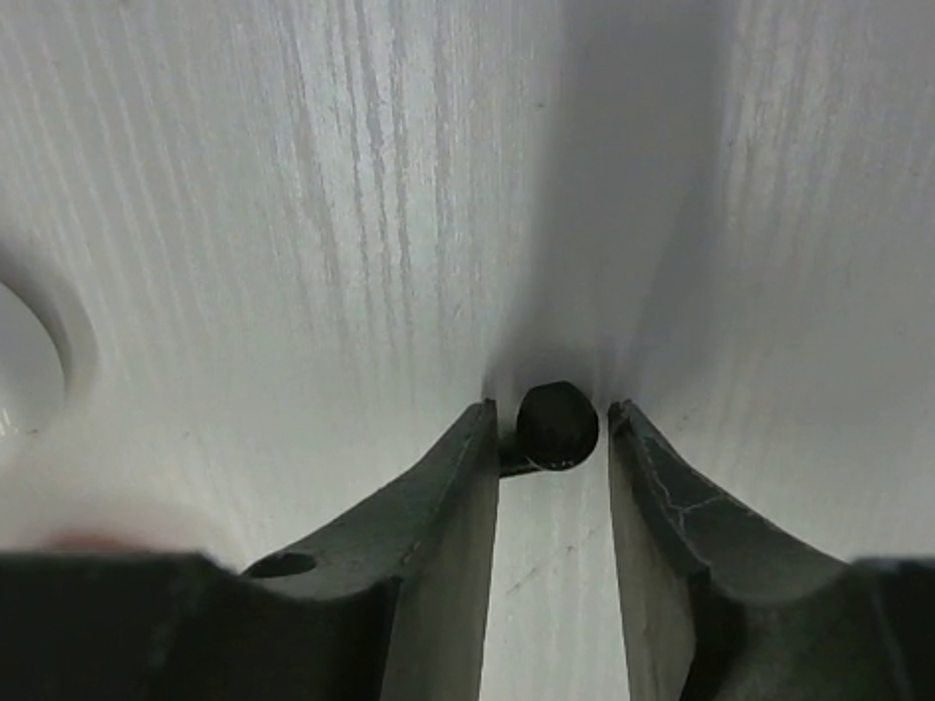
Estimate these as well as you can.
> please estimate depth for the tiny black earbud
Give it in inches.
around 5.7 in
